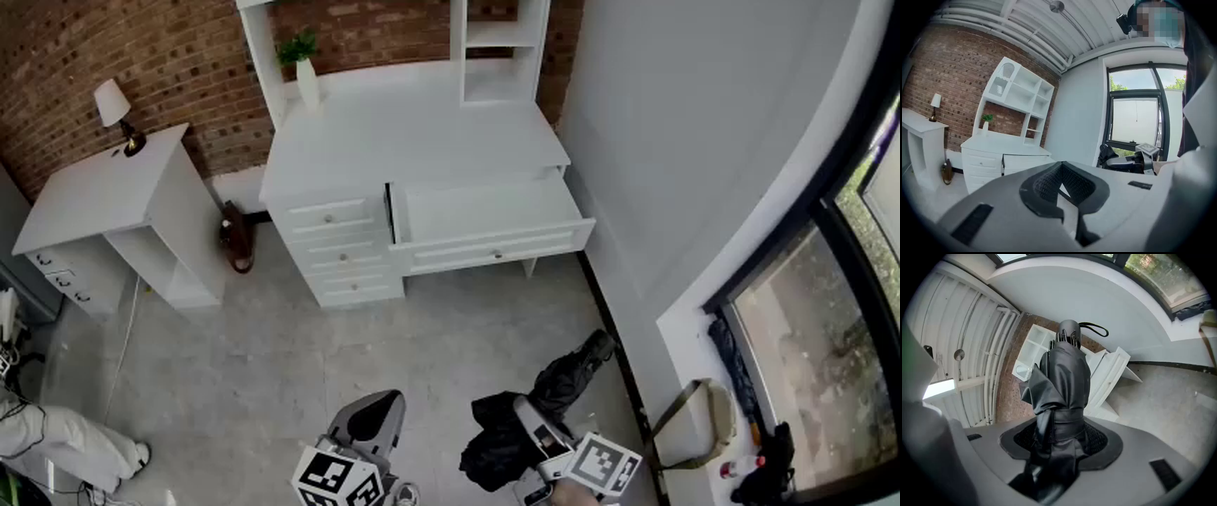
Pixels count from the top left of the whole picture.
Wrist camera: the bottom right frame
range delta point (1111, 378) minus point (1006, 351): -1.03 meters
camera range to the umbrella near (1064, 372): 0.09 meters
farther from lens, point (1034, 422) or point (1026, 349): point (1026, 349)
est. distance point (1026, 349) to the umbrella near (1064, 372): 1.58 meters
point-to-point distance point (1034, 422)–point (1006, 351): 2.18 meters
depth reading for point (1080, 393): 0.10 meters
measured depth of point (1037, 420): 0.09 meters
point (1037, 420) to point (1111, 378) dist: 0.68 meters
